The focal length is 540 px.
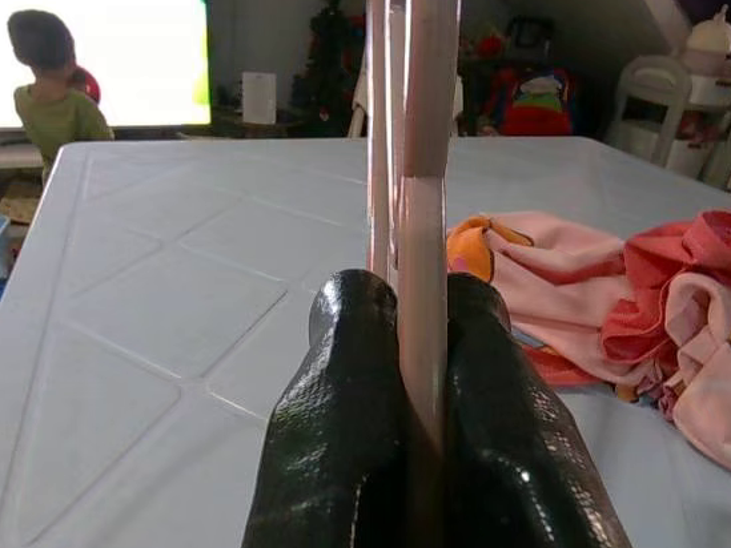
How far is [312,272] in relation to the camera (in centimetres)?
38.8

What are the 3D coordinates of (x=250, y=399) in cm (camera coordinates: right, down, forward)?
(-5.5, 6.1, 26.3)

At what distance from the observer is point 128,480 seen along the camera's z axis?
0.695ft

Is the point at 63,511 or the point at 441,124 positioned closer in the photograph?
the point at 441,124

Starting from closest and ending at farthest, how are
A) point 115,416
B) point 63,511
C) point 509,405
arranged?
point 509,405 < point 63,511 < point 115,416

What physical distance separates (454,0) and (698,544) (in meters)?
0.22

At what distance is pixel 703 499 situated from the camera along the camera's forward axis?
22.1cm

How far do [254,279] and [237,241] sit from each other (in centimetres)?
6.4

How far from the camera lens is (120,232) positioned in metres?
0.41

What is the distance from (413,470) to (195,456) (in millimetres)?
185

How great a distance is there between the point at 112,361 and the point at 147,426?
5.4 cm

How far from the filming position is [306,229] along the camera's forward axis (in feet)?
1.48

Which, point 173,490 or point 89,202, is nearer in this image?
point 173,490

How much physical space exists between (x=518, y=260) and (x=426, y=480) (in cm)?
26.1

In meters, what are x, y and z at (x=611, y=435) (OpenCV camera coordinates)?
(0.113, 0.074, 0.247)

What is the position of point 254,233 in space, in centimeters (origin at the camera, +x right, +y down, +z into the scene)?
(-8.8, -3.3, 43.5)

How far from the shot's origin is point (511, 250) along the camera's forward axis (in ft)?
1.02

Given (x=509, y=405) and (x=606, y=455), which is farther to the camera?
(x=606, y=455)

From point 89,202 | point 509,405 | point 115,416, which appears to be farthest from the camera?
point 89,202

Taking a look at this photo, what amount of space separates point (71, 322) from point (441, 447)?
293 mm

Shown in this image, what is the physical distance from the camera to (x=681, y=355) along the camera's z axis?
0.26m

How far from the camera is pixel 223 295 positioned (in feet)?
1.12

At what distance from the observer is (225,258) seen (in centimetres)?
38.8
